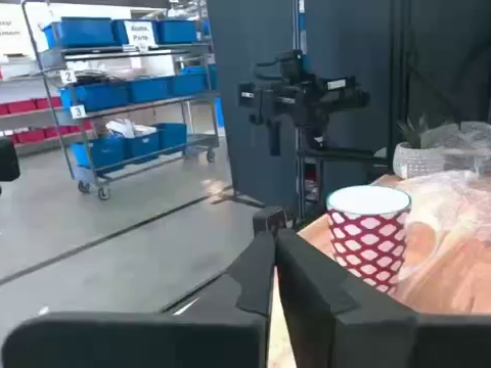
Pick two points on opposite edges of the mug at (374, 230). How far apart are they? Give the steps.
Real size: about 13.2 cm
Opposite edges: (336, 190), (414, 272)
Apparent size = sqrt((414 - 336)^2 + (272 - 190)^2) = 113 px
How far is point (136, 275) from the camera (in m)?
1.834
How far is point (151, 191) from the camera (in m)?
3.039
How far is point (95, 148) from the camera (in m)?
3.085
